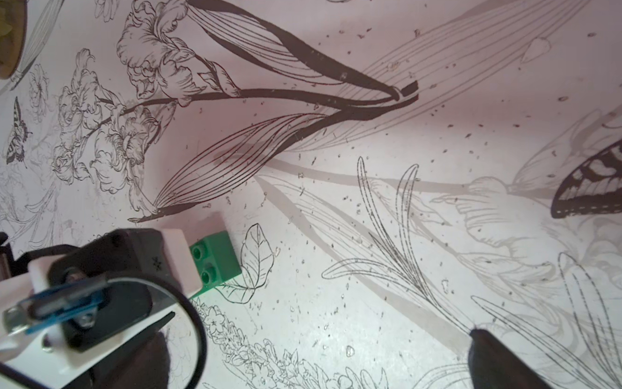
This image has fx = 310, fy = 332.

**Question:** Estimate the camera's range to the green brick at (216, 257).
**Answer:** Approximately 22.2 cm.

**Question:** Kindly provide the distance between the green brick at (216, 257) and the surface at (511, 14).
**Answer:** Approximately 21.2 cm.

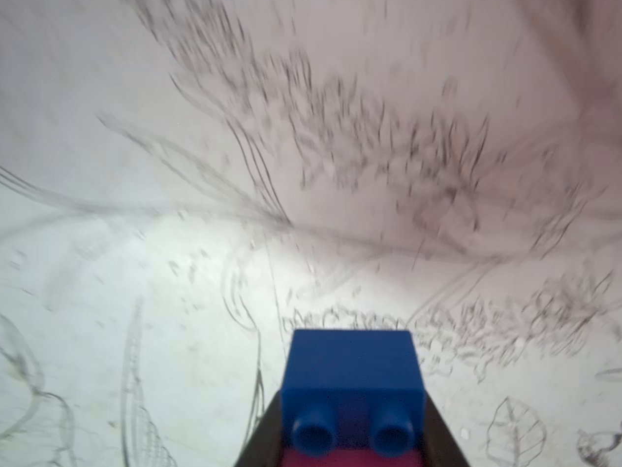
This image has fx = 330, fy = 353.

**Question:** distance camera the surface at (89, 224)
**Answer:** Approximately 15.2 cm.

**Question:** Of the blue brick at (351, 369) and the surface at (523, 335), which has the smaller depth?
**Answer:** The blue brick at (351, 369).

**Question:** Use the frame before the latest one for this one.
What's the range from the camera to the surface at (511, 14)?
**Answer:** Approximately 13.4 cm.

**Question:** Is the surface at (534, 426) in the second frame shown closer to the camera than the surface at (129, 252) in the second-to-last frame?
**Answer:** No.

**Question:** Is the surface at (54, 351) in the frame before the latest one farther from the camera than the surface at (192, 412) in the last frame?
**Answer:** No.

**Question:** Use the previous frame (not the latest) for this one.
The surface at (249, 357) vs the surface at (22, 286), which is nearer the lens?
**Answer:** The surface at (22, 286).

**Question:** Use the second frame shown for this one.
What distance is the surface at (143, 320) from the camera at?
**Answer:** Approximately 16.3 cm.

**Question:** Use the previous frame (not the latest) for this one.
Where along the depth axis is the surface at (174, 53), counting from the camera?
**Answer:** Approximately 25.0 cm.

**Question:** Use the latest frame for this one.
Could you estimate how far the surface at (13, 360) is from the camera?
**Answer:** Approximately 17.0 cm.

